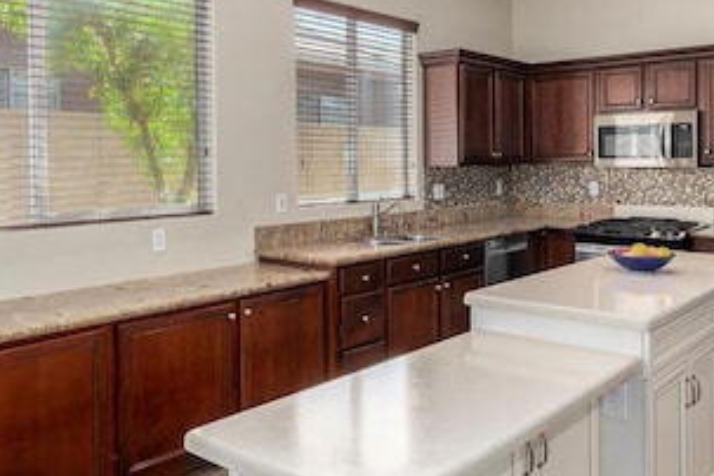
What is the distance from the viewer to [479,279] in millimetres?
4857

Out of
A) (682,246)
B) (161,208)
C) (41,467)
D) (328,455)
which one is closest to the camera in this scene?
(328,455)

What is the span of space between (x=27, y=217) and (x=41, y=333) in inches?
27.2

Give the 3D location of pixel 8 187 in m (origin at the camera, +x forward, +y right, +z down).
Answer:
(3.04, -1.52, -0.23)

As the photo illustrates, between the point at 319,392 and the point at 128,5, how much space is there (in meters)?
2.41

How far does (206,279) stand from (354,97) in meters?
1.82

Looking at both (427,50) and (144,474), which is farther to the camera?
(427,50)

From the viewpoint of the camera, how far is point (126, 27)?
338cm

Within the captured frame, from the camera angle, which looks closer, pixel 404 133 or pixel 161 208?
pixel 161 208

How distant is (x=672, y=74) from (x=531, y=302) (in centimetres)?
350

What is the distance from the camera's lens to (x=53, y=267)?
3192mm

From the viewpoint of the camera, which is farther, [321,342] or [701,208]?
[701,208]

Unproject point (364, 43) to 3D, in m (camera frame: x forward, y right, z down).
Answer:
(4.77, 0.05, -1.39)

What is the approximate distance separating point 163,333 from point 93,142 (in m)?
1.00

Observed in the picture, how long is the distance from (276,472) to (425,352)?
0.90m

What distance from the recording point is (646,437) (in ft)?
7.26

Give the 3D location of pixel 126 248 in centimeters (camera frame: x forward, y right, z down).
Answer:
(345, -113, 4)

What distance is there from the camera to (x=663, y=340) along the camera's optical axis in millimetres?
2270

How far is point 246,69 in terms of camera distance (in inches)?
154

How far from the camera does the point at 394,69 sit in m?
5.07

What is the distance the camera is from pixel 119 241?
11.2 feet

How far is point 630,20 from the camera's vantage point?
5464 mm

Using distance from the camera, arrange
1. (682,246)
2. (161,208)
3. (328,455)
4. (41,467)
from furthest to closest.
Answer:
1. (682,246)
2. (161,208)
3. (41,467)
4. (328,455)
